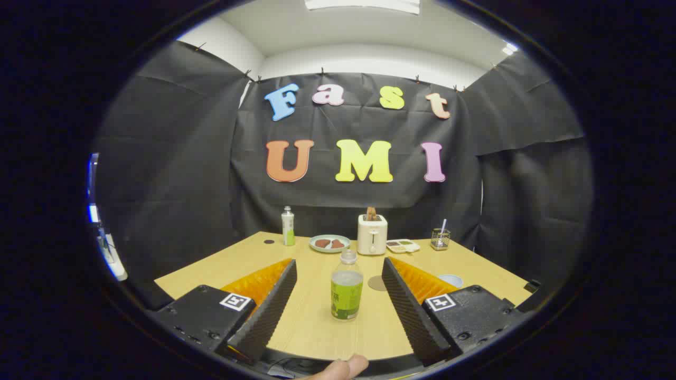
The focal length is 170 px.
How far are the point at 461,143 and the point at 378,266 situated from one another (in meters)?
1.14

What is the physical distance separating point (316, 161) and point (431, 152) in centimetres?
75.6

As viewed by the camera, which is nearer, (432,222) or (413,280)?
(413,280)

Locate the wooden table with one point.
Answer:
[317, 327]

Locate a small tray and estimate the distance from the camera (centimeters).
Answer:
(402, 246), 74.6 centimeters

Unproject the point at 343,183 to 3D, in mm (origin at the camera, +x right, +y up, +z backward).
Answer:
(4, 68, -1006)

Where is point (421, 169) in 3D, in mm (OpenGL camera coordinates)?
(502, 178, -993)

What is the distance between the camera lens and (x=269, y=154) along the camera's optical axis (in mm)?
1010

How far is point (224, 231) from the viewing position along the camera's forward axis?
2.718ft

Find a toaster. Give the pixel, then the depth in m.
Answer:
[372, 234], 0.682 m

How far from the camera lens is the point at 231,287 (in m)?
0.08

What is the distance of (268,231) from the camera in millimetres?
996

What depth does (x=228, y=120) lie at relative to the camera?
823 millimetres

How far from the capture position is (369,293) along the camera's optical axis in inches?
15.36

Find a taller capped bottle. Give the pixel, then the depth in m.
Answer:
(288, 226), 0.763 m

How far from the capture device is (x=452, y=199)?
981mm

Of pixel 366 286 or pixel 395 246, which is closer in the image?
pixel 366 286

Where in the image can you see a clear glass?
(439, 238)

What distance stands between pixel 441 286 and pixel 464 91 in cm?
174.6

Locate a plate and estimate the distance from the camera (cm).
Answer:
[329,243], 80.7 cm

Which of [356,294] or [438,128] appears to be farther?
[438,128]

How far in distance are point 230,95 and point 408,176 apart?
1355mm

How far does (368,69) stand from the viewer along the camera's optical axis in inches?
41.48
